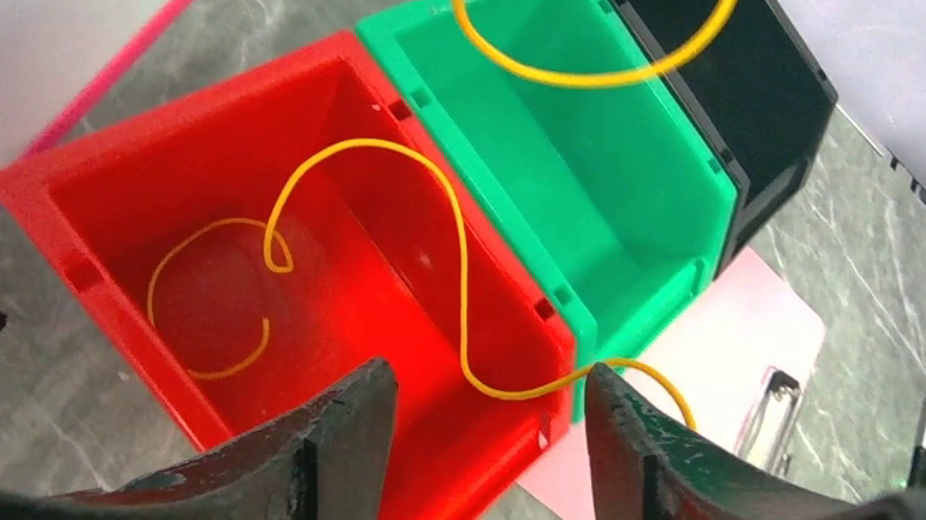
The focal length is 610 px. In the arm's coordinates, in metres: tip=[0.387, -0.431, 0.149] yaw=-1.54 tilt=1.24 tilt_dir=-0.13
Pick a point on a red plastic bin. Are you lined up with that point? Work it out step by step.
Red plastic bin: at (111, 196)
Going straight down, the gripper lands at: (363, 425)
Offset right in the image ≈ -0.097 m
Offset up in the image ≈ 0.057 m
Image right, in the arm's axes = (cos(yaw), sin(yaw)) = (cos(-1.54), sin(-1.54)) = (0.031, -1.000)
Image up, in the arm's axes = (-sin(yaw), cos(yaw)) = (1.000, 0.031)
Move = offset right · image right + offset up · image up = -0.097 · (0.031, -1.000) + 0.057 · (1.000, 0.031) = (0.054, 0.099) m
Goal = tip + move = (0.387, -0.431) + (0.054, 0.099) = (0.441, -0.332) m
Distance to move = √(0.054² + 0.099²) = 0.113 m
Lined up (within 0.02 m)? 0.113 ≥ 0.02, so no
